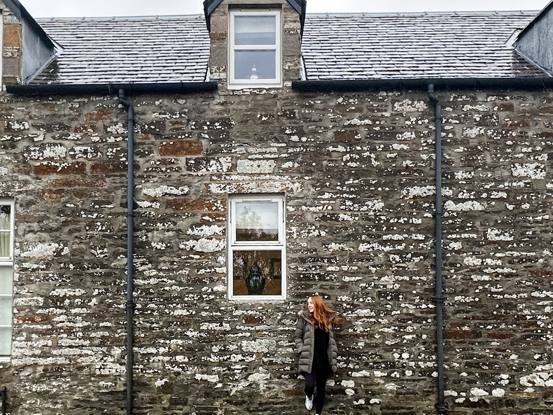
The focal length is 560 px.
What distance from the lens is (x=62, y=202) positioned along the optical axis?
345 inches

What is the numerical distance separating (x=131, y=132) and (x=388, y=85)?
4281 mm

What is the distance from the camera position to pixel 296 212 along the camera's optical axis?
9.34 m

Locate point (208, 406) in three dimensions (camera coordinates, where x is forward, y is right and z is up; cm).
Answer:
(863, -110, -321)

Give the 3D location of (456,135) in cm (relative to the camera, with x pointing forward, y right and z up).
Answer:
(990, 284, 112)

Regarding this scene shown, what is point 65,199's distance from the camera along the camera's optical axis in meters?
8.77

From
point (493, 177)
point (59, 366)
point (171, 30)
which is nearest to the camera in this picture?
point (59, 366)

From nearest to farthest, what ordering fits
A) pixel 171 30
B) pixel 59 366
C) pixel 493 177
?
pixel 59 366
pixel 493 177
pixel 171 30

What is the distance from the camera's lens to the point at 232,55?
31.9ft

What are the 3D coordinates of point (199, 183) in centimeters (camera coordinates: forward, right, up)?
(917, -130, 38)

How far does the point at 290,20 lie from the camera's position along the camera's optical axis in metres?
9.93

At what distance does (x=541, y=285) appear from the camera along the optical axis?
966 centimetres

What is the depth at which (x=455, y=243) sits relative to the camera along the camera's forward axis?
9.60 m

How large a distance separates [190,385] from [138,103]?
4713 millimetres

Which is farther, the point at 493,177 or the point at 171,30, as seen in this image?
the point at 171,30

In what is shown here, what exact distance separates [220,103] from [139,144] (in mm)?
1515

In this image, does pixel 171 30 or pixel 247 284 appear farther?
pixel 171 30

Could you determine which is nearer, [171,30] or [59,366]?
[59,366]

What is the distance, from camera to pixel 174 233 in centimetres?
896

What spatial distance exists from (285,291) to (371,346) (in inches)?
64.4

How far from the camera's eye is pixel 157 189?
904 cm

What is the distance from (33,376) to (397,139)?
278 inches

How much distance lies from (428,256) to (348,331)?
178 centimetres
